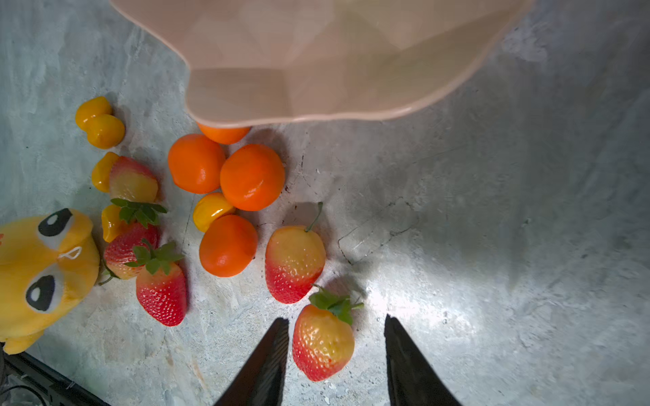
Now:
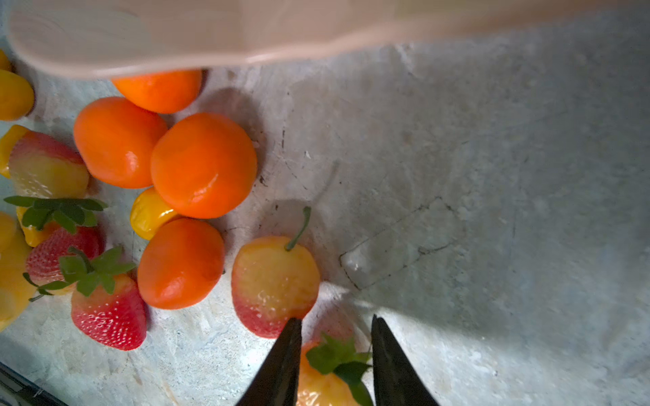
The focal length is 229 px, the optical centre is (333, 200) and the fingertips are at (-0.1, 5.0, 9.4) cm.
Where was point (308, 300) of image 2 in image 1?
[316, 265]
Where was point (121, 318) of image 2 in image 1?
[171, 296]
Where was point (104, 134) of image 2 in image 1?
[189, 156]
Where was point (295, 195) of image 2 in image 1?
[309, 198]
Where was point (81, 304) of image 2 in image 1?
[146, 281]
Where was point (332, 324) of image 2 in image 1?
[333, 293]
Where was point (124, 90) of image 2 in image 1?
[204, 129]
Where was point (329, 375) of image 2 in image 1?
[325, 311]
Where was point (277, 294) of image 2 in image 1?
[298, 259]
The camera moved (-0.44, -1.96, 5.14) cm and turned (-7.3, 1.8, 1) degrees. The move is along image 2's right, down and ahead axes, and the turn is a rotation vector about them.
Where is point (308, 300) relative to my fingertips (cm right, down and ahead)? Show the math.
In image 1: (316, 265)
Lens distortion: small
Without the rotation = (316, 265) rotated by (7.3, -1.8, -1) degrees = (310, 235)
Disparity in y = 235 - 300 = -65 px
Pixels from centre = 235 - 200 = 35 px
Depth = (focal length * move down - pixels from centre * move ahead) / disparity = (229 * (-1.96) - 35 * 5.14) / (-65) = (-448.84 - 179.9) / (-65) = -628.74 / (-65) = 9.7 cm
Right of the camera ~ -1.1 cm
Down from the camera ~ 4.0 cm
Offset = (right, down, depth) - fingertips = (-1.1, 4.0, 9.7) - (-0.1, 5.0, 9.4) = (-1.0, -1.0, 0.3) cm
Between the fingers? maybe
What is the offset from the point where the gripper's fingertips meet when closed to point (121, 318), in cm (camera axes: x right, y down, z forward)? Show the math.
In image 1: (171, 296)
Lens distortion: small
Without the rotation = (171, 296) rotated by (7.3, -1.8, -1) degrees = (169, 268)
Disparity in y = 268 - 318 = -50 px
Pixels from centre = 268 - 200 = 68 px
Depth = (focal length * move down - pixels from centre * move ahead) / disparity = (229 * (-1.96) - 68 * 5.14) / (-50) = (-448.84 - 349.52) / (-50) = -798.36 / (-50) = 16.0 cm
Right of the camera ~ -14.9 cm
Down from the camera ~ 7.8 cm
Offset = (right, down, depth) - fingertips = (-14.9, 7.8, 16.0) - (-0.1, 5.0, 9.4) = (-14.8, 2.8, 6.6) cm
Between the fingers? no
